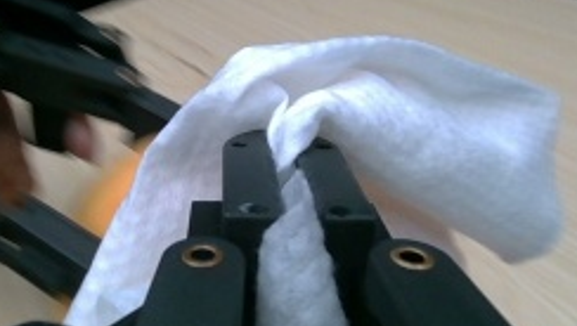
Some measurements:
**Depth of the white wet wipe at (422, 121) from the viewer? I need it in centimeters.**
~11.0cm

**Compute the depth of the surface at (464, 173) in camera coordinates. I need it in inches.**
~4.5in

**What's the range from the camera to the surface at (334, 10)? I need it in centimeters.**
~50.7cm

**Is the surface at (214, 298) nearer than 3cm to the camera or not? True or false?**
false

